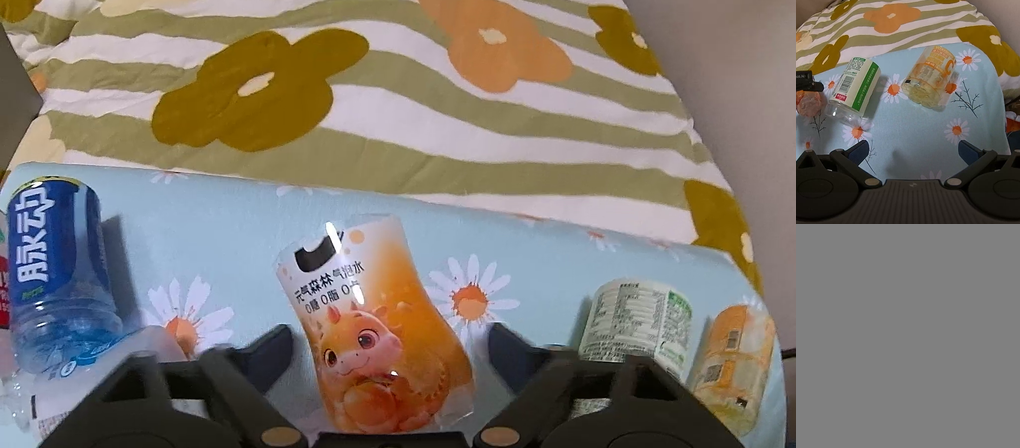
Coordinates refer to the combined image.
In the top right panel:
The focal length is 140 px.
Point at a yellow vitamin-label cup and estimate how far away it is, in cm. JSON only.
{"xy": [929, 77], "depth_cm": 17.5}
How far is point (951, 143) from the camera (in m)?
0.20
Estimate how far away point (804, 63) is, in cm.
59.1
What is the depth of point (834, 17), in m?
0.71
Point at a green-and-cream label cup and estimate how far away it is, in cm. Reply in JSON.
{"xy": [856, 87], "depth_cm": 18.6}
